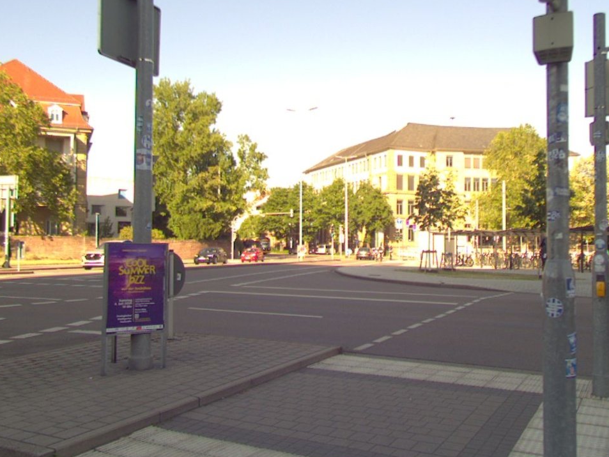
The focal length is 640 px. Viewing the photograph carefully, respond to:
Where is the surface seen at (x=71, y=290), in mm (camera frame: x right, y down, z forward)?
(-6398, 1655, 17644)

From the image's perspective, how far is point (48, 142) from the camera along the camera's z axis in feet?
251

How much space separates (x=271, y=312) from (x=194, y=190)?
214ft

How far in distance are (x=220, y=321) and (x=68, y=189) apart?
59194mm

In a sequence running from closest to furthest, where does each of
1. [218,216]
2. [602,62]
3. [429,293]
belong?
[602,62] → [429,293] → [218,216]

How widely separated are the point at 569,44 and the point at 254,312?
997 centimetres

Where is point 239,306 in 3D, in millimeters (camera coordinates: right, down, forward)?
(-1360, 1592, 13418)

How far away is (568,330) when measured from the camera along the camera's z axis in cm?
996

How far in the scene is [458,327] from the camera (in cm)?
1012

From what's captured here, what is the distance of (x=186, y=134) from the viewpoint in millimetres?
79680

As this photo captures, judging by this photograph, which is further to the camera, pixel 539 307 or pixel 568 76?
pixel 539 307

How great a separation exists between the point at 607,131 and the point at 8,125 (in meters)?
62.9

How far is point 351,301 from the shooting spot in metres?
14.4

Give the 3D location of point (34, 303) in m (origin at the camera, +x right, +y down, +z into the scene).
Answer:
(-5.91, 1.61, 14.05)

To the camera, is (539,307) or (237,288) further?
(237,288)

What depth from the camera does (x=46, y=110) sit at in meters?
76.2

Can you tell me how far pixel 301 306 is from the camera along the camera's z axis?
13283mm

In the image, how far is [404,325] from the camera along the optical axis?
10.5 meters

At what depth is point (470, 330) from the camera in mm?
9984

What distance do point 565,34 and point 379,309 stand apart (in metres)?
10.1

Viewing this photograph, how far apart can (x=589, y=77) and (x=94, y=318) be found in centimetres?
907

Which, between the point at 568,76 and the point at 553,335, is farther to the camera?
the point at 553,335

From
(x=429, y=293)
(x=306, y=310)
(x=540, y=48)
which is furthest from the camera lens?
(x=429, y=293)
